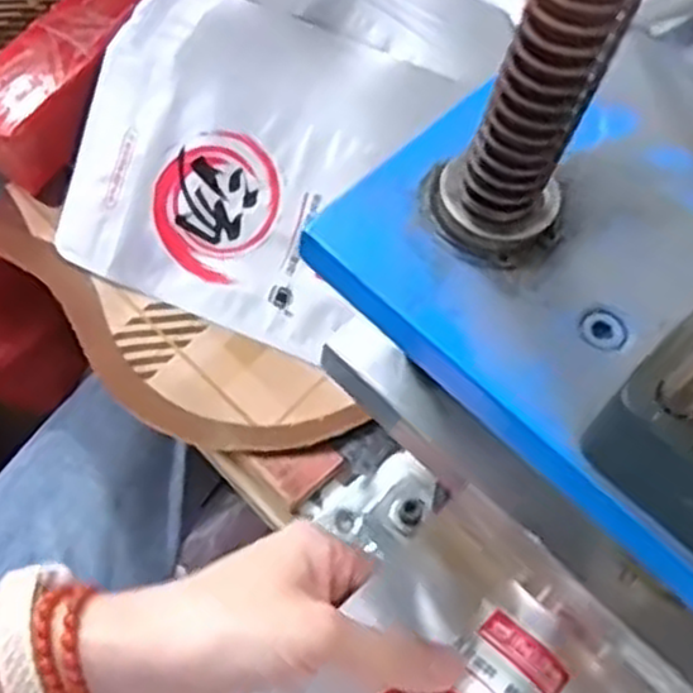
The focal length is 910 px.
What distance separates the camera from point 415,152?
24.9cm

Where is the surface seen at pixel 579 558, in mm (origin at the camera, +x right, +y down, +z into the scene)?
(68, 63, 295)

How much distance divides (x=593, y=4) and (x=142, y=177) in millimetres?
329

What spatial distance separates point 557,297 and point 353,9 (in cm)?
28.5

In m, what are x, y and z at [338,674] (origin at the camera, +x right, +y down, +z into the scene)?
(-0.005, 0.120, 0.348)

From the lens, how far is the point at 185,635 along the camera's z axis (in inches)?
12.52

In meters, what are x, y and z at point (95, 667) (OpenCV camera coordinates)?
(-0.089, 0.112, 0.318)

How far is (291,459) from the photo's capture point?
45.2 centimetres

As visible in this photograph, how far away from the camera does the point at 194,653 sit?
318 millimetres

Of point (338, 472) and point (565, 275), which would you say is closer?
point (565, 275)

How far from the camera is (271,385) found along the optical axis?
46.4 centimetres

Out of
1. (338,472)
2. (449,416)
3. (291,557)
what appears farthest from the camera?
(338,472)

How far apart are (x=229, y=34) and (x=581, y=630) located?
1.029 ft

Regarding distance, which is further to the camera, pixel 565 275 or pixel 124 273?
pixel 124 273

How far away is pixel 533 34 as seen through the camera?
0.607ft

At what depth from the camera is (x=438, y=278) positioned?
0.23 m

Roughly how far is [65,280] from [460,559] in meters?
0.25

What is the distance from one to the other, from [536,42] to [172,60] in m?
0.30

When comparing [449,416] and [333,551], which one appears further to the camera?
[333,551]

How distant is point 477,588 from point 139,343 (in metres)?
0.21

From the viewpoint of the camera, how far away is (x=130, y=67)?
44.8cm

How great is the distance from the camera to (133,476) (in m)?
0.54

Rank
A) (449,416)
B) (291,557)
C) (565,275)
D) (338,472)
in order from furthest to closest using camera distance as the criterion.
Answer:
(338,472), (291,557), (449,416), (565,275)
